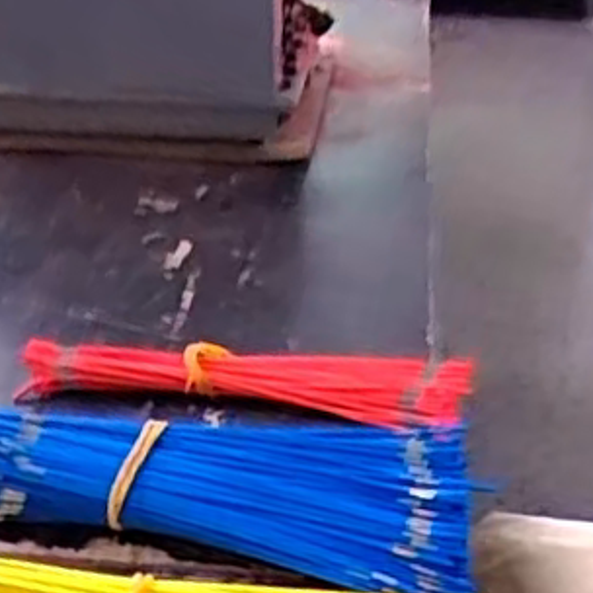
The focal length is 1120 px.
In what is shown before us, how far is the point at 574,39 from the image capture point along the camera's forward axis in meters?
2.73

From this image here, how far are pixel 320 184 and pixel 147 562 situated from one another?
1.355ft

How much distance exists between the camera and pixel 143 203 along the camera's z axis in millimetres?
811

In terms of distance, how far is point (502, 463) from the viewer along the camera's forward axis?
157.7cm

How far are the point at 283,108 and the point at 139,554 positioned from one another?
44.8cm

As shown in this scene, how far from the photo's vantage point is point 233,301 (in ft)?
2.32

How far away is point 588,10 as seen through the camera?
2729 millimetres

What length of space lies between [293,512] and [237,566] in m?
0.04

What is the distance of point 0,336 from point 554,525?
1.141 feet

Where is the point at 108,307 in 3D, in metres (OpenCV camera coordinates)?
(-0.115, 0.007, 0.691)

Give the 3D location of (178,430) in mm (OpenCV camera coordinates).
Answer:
(-57, 64, 538)

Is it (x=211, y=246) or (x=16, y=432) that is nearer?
(x=16, y=432)

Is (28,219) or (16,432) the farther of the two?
(28,219)

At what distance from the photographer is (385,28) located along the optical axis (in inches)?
50.52

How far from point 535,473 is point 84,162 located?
0.93m

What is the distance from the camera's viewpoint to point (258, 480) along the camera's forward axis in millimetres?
512

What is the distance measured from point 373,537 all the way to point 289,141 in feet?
1.50

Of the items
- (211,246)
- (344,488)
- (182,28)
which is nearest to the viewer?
(344,488)

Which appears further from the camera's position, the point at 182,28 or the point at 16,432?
the point at 182,28

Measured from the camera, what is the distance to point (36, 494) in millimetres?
512

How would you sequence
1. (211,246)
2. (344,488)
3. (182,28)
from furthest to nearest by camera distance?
1. (182,28)
2. (211,246)
3. (344,488)

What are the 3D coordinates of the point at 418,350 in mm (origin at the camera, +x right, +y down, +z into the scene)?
(76, 34, 696)

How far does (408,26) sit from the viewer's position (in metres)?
1.26
